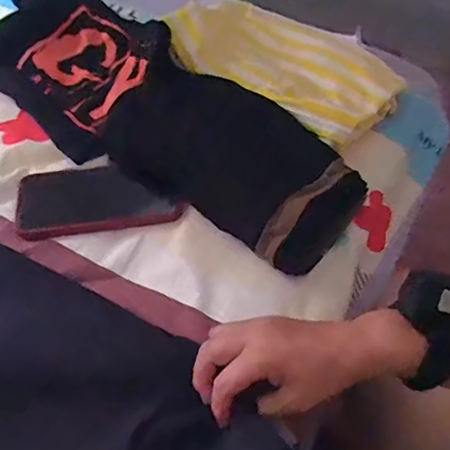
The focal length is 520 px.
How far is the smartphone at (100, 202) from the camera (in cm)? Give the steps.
Edges: (14, 225), (184, 204)
Real size across the line of sight ≈ 17.2 cm
Size in the image = √((184 − 14)² + (225 − 204)²) = 171 px
Depth = focal length × real size ÷ size in the image = 520 × 17.2 ÷ 171 = 52.3 cm
